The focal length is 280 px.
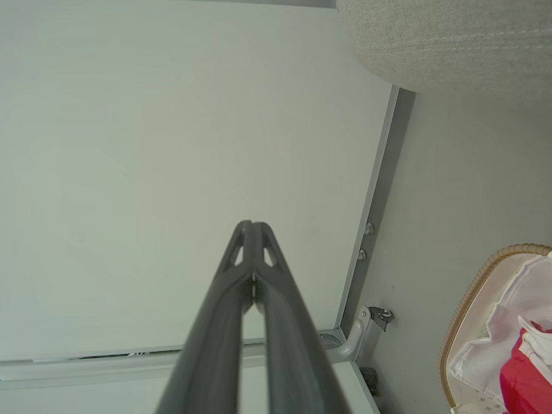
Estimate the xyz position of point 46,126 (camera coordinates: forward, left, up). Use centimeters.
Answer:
(57.3, 50.8, 18.2)

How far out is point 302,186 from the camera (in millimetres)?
755

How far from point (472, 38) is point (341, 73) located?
1.634ft

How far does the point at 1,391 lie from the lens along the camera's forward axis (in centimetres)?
68.4

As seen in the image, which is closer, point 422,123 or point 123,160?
point 123,160

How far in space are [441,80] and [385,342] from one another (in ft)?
2.719

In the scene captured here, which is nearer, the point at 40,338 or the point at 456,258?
the point at 456,258

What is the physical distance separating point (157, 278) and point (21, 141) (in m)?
0.474

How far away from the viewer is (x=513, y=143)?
526 millimetres

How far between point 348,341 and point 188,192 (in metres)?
0.685

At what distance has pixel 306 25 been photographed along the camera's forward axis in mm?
607

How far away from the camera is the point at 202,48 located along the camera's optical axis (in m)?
0.588

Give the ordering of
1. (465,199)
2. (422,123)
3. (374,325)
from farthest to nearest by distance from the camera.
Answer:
(374,325)
(422,123)
(465,199)

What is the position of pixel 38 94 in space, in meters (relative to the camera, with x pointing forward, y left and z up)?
(0.547, 0.502, 0.242)

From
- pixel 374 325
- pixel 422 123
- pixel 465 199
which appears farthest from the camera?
pixel 374 325

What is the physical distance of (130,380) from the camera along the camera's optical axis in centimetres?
79.6

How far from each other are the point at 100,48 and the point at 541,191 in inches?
32.89

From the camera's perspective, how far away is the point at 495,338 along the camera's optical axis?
1.358ft

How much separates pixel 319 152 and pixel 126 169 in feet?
1.558

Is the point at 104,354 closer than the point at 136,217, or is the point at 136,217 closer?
the point at 136,217

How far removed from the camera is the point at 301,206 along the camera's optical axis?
779 millimetres

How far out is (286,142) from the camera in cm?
70.0

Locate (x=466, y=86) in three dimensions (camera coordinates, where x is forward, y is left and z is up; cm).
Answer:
(23.6, -14.6, 9.3)
